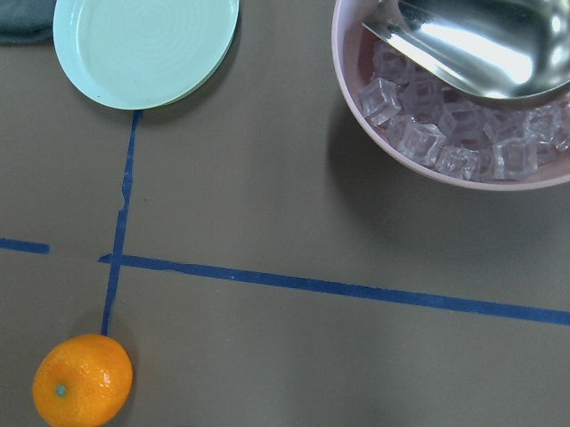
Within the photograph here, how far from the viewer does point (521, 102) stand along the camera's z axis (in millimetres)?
243

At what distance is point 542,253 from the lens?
31.6 cm

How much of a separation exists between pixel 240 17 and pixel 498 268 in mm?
312

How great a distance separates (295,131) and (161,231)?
152 mm

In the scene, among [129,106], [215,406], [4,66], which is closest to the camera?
[215,406]

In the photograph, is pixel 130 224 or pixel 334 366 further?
pixel 130 224

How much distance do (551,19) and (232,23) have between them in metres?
0.25

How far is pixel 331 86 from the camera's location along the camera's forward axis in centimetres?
35.8

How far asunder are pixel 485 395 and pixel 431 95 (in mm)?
230

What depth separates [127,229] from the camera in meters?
0.38

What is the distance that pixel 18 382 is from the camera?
39.1 centimetres

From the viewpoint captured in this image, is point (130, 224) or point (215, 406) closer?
point (215, 406)

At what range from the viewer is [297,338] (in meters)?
0.34

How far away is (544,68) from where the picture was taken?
255 millimetres

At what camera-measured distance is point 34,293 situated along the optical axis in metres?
0.40

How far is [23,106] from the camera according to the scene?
0.42 metres

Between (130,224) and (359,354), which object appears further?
(130,224)

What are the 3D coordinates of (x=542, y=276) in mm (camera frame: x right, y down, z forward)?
(196, 49, 314)

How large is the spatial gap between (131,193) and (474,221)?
0.30 metres

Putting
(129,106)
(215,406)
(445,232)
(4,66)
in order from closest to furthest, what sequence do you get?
(445,232), (215,406), (129,106), (4,66)

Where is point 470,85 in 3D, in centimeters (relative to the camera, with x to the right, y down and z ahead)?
(11.5, -7.9, 25.7)

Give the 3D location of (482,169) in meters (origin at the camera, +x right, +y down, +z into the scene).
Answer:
(0.133, -0.029, 0.280)

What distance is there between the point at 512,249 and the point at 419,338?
10.1cm
